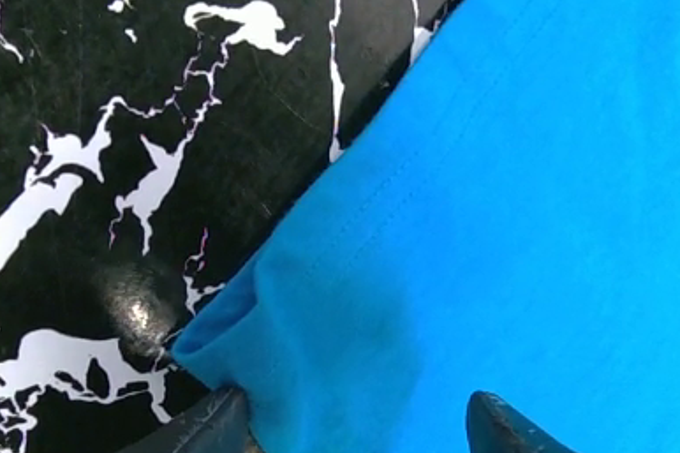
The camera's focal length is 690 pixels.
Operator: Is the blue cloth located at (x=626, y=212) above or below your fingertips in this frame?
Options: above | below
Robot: above
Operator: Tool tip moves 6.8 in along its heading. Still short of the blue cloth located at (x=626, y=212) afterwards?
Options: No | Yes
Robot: No
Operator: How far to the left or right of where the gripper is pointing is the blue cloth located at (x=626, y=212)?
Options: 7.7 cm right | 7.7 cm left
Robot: 7.7 cm right
